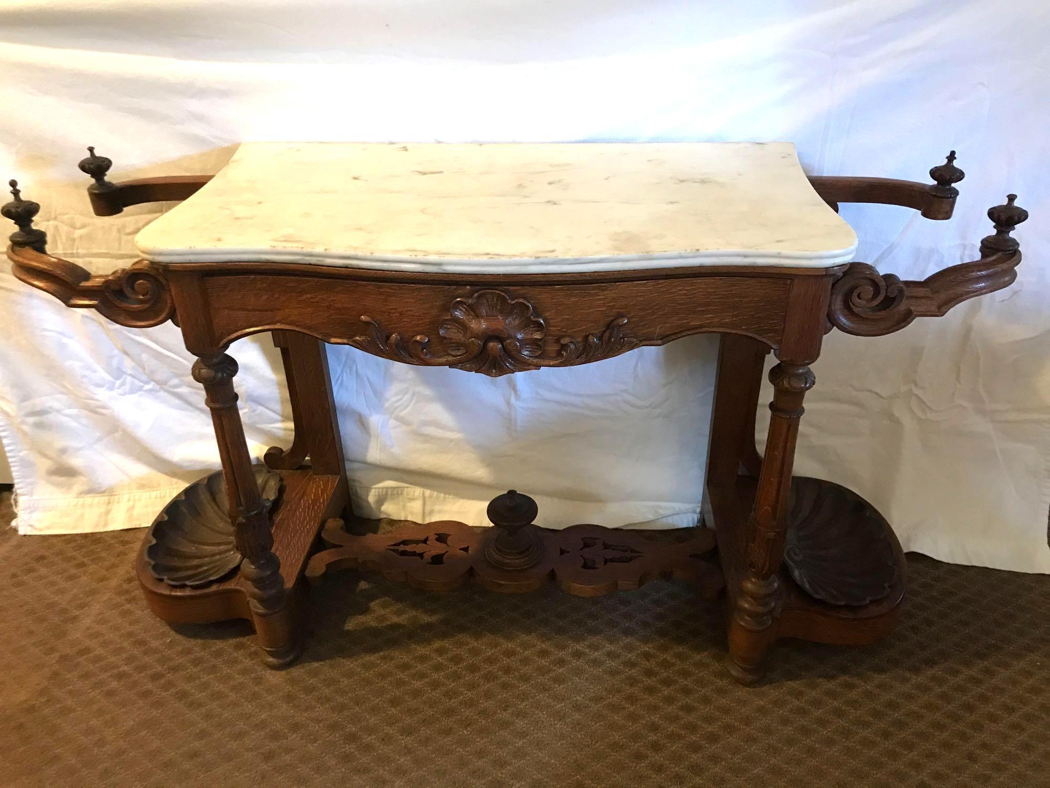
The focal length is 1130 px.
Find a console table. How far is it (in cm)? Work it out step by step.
Location: (516, 312)
Edges: (17, 275), (1009, 282)
Apparent span = √((1009 - 17)² + (282 - 275)²) = 992 px
Actual span ≈ 142.4 cm
Distance = focal length × actual span / apparent span = 1130 × 142.4 / 992 = 162.2 cm
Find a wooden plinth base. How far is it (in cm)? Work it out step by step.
Location: (571, 564)
Edges: (135, 564), (902, 559)
Apparent span = √((902 - 135)² + (564 - 559)²) = 767 px
Actual span ≈ 132.9 cm
Distance = focal length × actual span / apparent span = 1130 × 132.9 / 767 = 195.8 cm
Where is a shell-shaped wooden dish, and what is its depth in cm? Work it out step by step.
Location: (200, 531)
Edges: (155, 577), (265, 466)
Apparent span = √((265 - 155)² + (577 - 466)²) = 156 px
Actual span ≈ 28.2 cm
Distance = focal length × actual span / apparent span = 1130 × 28.2 / 156 = 204.3 cm
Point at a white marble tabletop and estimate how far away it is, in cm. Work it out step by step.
Location: (508, 210)
Edges: (140, 231), (828, 210)
Apparent span = √((828 - 140)² + (231 - 210)²) = 688 px
Actual span ≈ 95.8 cm
Distance = focal length × actual span / apparent span = 1130 × 95.8 / 688 = 157.3 cm
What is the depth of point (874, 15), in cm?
175.5
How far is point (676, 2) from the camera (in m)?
1.759
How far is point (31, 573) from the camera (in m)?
2.095
